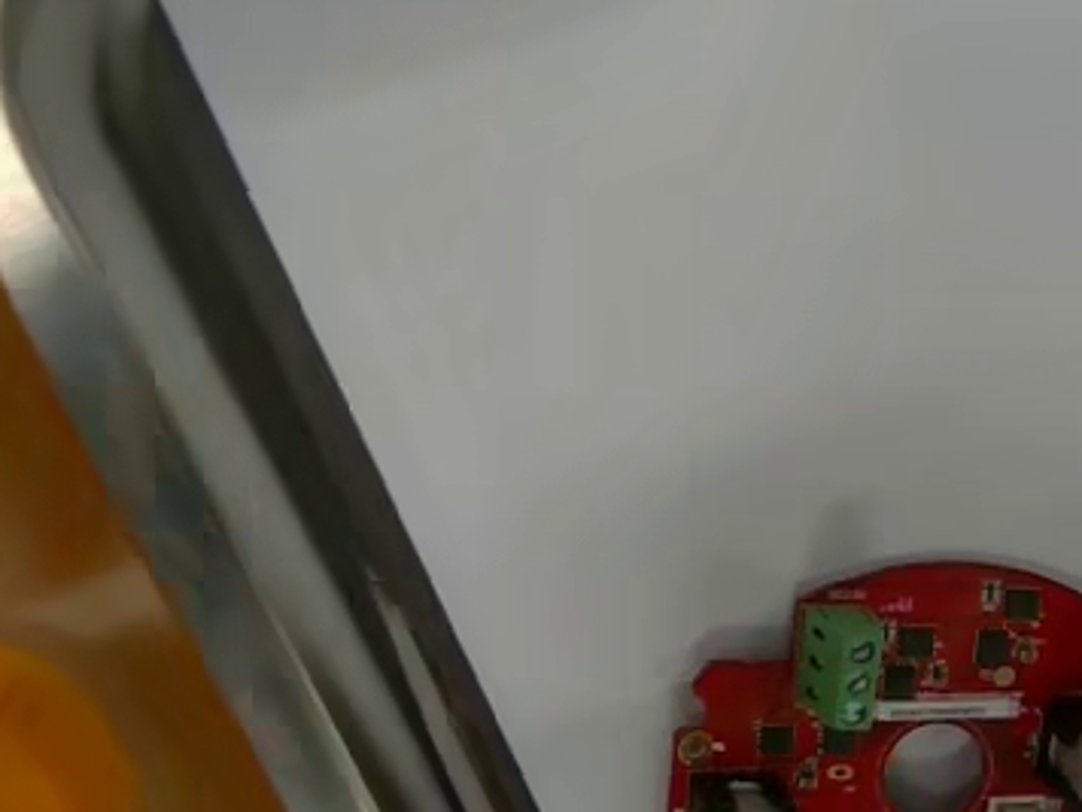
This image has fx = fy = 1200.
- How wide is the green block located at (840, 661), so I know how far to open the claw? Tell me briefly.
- 1.3cm
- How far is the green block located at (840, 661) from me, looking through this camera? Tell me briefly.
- Looks like 18.8cm.
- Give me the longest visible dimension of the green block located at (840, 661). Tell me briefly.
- Approximately 1.9cm.
